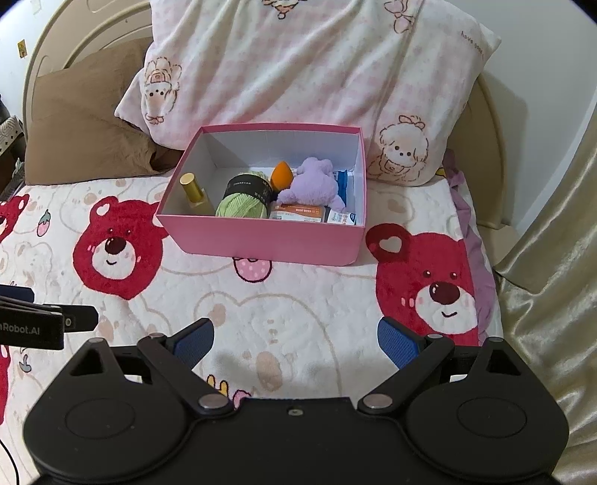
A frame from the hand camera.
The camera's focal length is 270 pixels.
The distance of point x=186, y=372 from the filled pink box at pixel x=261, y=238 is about 12.7 inches.
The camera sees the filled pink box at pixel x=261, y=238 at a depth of 15.2 inches.
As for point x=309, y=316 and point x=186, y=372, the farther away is point x=309, y=316.
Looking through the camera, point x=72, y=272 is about 17.5 inches away.
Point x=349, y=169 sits 19.8 inches from the camera.
